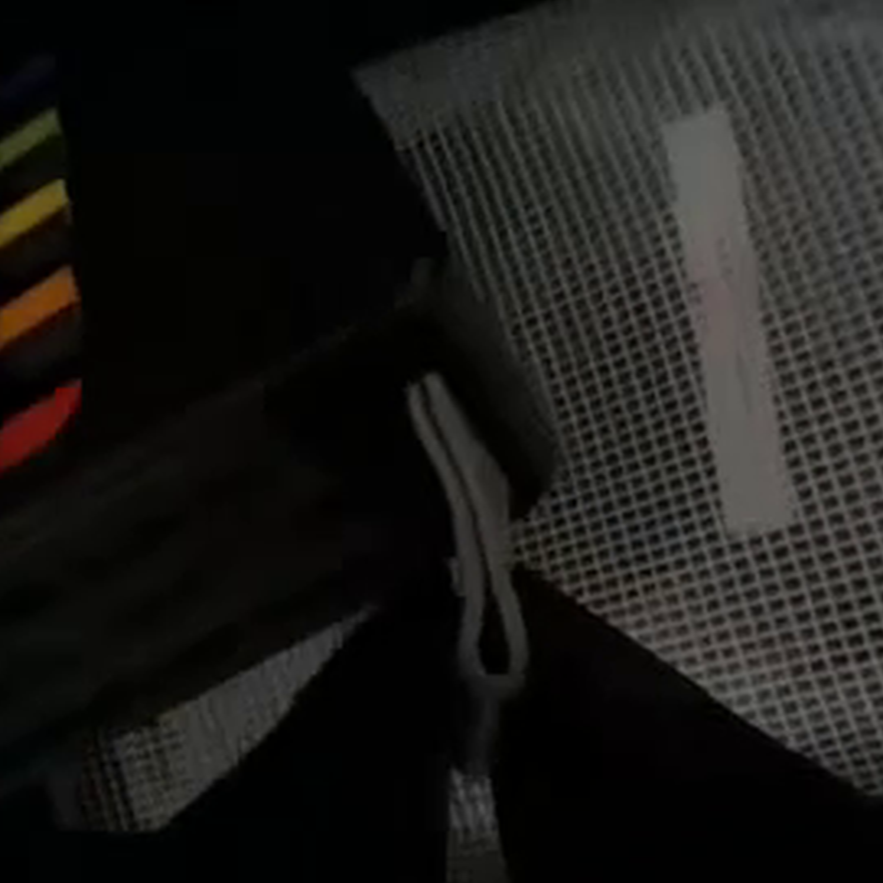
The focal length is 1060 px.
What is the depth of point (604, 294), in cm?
20.6
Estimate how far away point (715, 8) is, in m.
0.205
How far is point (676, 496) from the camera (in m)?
0.194
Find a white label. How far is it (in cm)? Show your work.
Pixel: (757, 506)
Endpoints: (695, 115), (762, 533)
Apparent size = sqrt((762 - 695)^2 + (533 - 115)^2) = 423 px
True size ≈ 7.9 cm
Depth = focal length * true size / apparent size = 1060 * 7.9 / 423 = 19.8 cm
